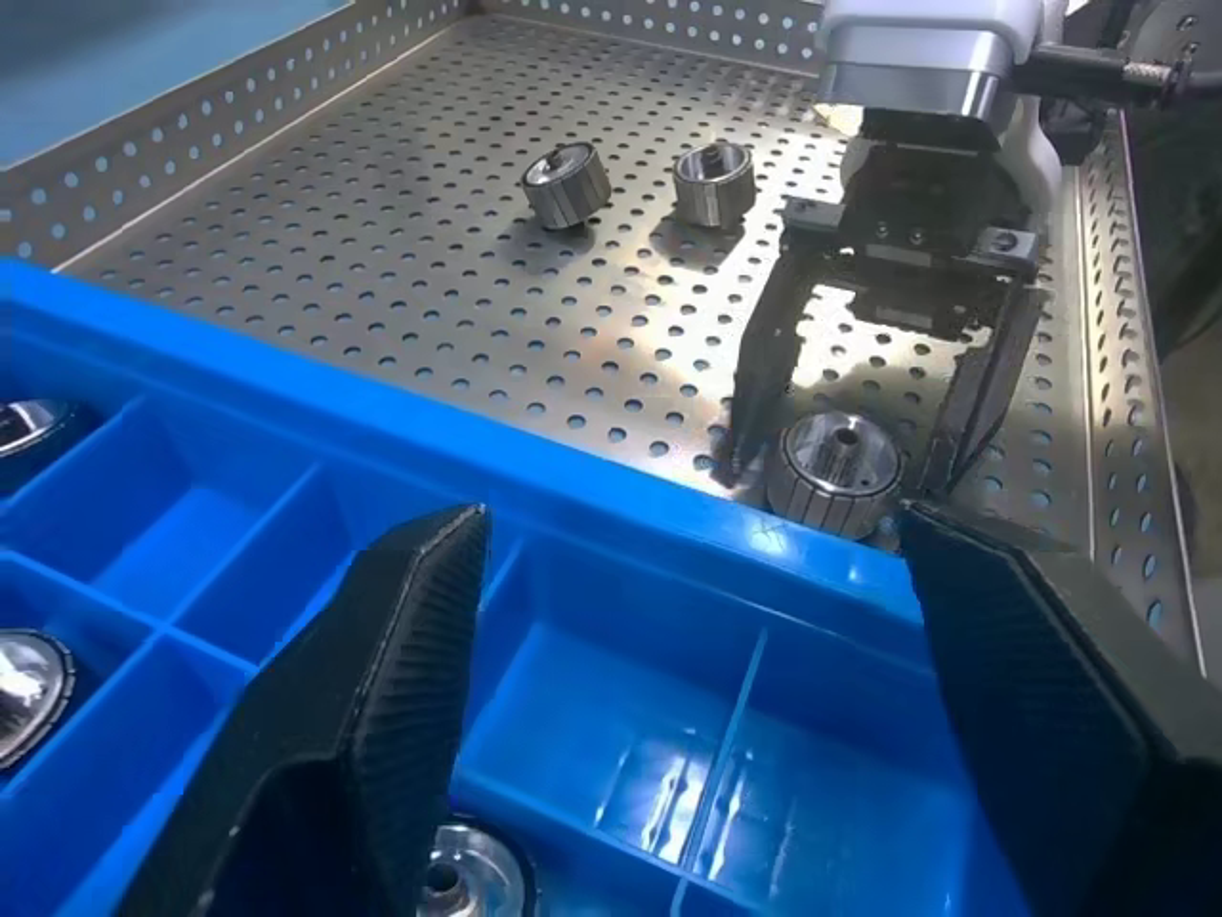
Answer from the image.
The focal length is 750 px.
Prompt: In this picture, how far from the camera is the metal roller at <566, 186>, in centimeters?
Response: 32 centimeters.

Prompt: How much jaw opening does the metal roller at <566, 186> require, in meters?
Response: 0.04 meters.

